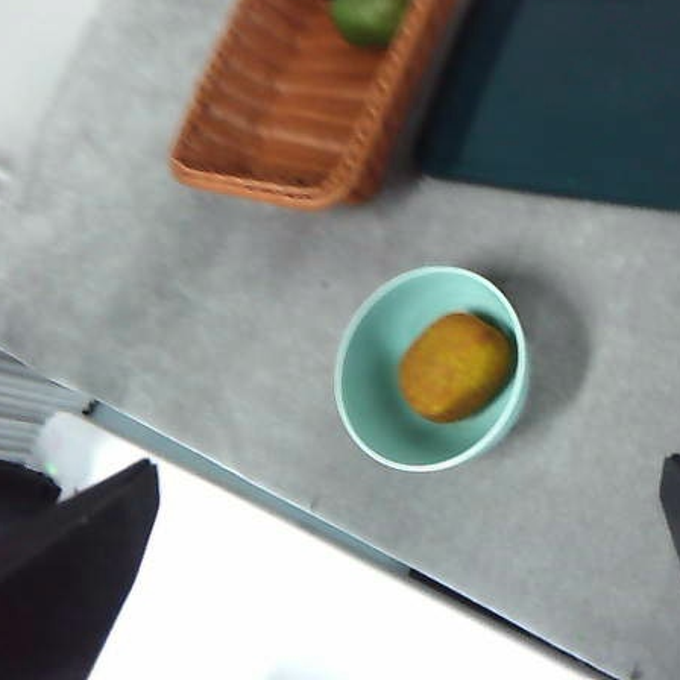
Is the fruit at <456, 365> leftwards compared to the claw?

Nope

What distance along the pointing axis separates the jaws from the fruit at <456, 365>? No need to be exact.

25 cm

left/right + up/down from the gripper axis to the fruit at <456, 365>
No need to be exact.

Right by 3 cm / down by 10 cm

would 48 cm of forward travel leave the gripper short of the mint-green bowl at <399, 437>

Nope

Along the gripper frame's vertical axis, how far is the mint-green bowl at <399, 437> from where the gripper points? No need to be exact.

Down by 15 cm

